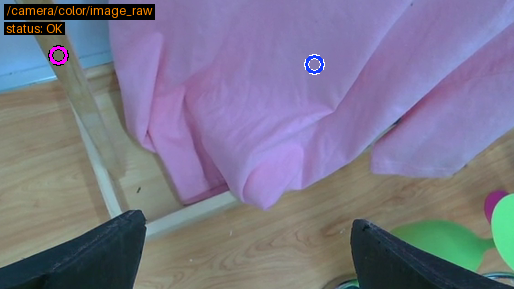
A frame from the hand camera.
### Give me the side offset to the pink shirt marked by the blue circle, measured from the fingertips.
right by 62 mm

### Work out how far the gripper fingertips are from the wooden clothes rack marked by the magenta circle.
167 mm

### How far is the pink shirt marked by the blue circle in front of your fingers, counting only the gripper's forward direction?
230 mm

